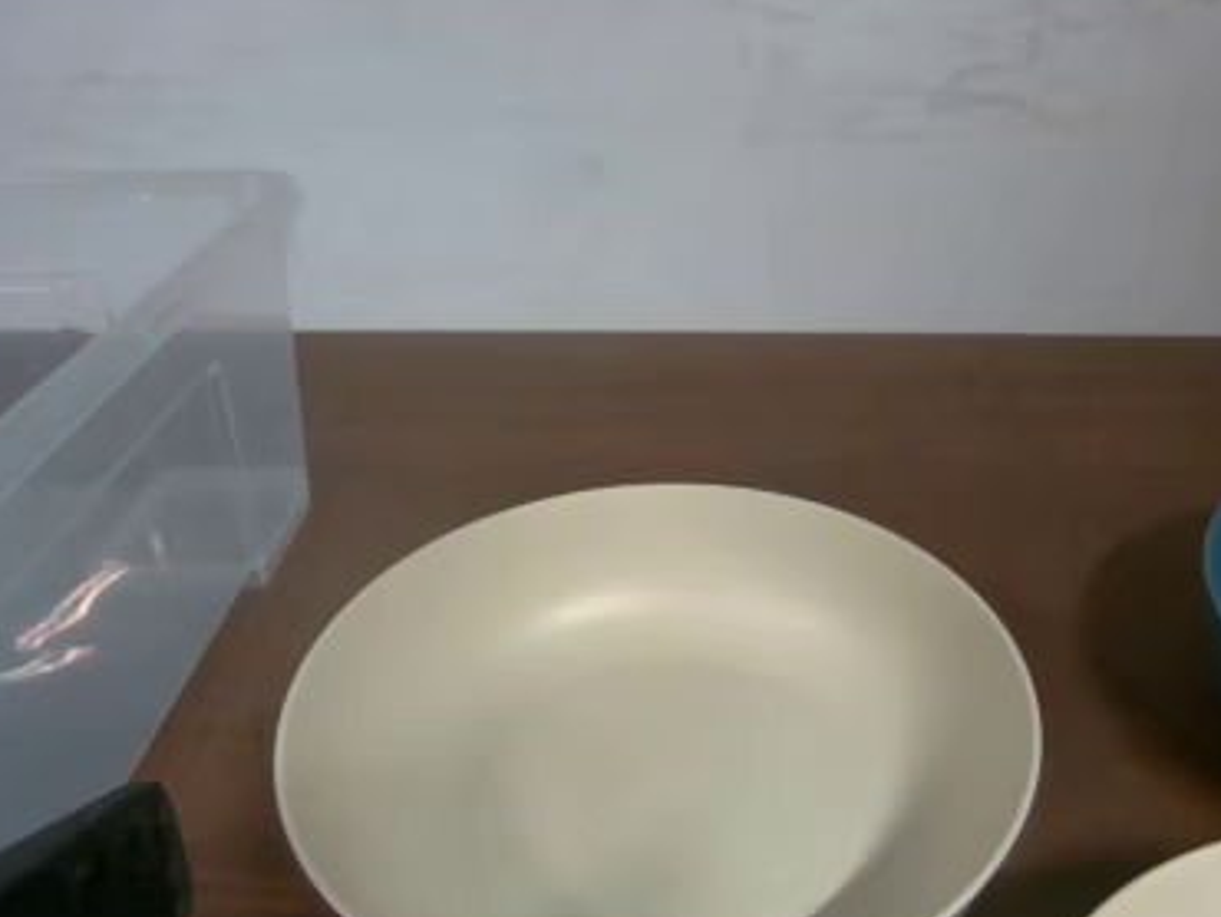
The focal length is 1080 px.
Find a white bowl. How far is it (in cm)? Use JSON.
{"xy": [661, 727], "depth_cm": 34.6}
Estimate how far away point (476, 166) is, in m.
0.591
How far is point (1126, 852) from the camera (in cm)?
30.1
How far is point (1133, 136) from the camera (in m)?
0.567
